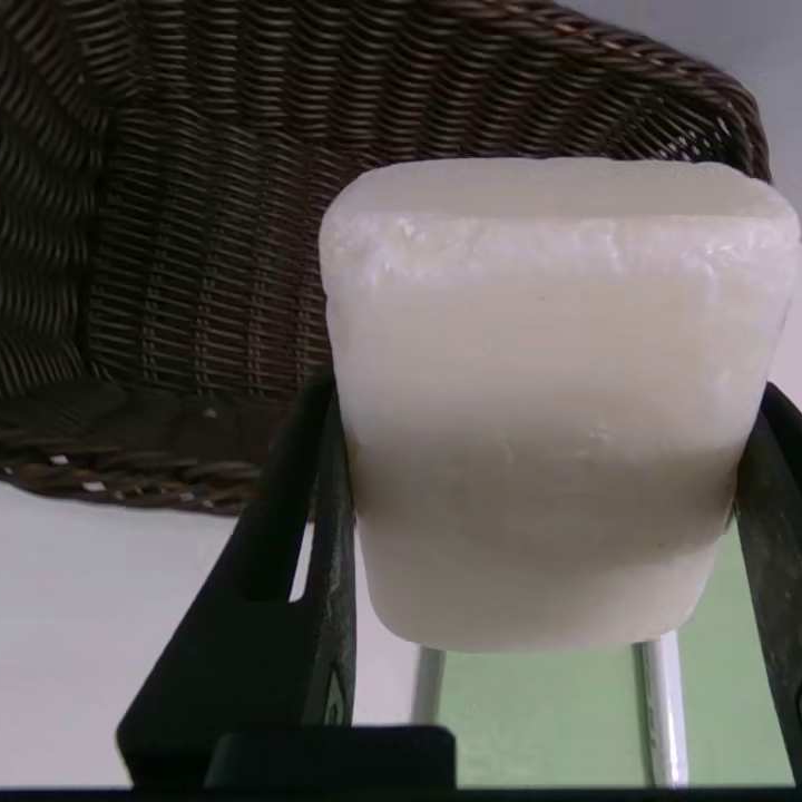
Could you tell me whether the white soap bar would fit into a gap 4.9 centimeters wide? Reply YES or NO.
NO
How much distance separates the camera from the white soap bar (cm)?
9.5
